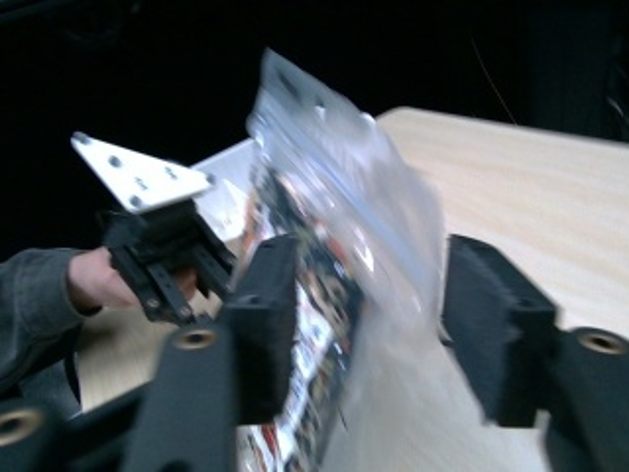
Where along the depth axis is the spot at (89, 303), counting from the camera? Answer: about 379 millimeters
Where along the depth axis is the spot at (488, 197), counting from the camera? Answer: about 427 millimeters
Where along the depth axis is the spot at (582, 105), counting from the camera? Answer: about 1275 millimeters
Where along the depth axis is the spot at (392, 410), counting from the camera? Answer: about 280 millimeters
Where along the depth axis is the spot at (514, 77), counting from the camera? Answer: about 1390 millimeters
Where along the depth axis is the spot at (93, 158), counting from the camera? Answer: about 275 millimeters
